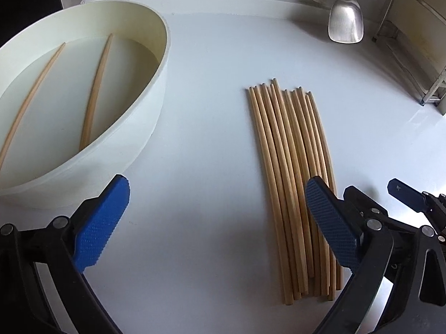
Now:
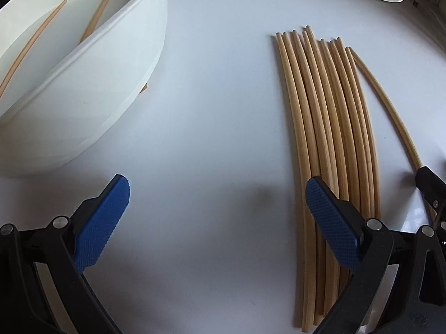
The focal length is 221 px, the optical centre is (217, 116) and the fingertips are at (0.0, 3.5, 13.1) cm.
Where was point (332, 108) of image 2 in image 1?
[293, 147]
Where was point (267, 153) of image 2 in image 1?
[243, 186]
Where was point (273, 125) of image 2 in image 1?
[247, 164]
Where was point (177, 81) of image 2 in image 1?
[173, 130]
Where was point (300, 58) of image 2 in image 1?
[268, 107]
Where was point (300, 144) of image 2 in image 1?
[269, 177]
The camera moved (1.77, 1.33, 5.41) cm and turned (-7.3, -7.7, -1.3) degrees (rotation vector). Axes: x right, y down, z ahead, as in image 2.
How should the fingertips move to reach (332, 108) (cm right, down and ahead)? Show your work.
Same point in image 1: (293, 147)
Lens distortion: too large to triangulate
Depth by eye ≈ 15.1 cm
Right of the camera ≈ 8.7 cm
Down from the camera ≈ -0.6 cm
From the fingertips = (right, down, depth) - fingertips = (8.7, -0.6, 15.1) - (0.0, 3.5, 13.1) = (8.7, -4.1, 2.0) cm
Would closing now pinch that exact spot? no
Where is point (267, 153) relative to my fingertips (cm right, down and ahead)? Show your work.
Same point in image 1: (243, 186)
Lens distortion: small
Corrected for the turn = (243, 186) rotated by (7.3, 7.7, 1.3) degrees = (271, 158)
Disparity in y = 158 - 153 = 5 px, too small to triangulate
Depth by eye ≈ 14.0 cm
Right of the camera = (x - centre x) × depth / focal length = (267 - 217) × 14.0 / 221 = 3.2 cm
Down from the camera = (y - centre y) × depth / focal length = (153 - 116) × 14.0 / 221 = 2.3 cm
From the fingertips = (right, down, depth) - fingertips = (3.2, 2.3, 14.0) - (0.0, 3.5, 13.1) = (3.2, -1.2, 0.9) cm
Would closing now pinch that exact spot? maybe
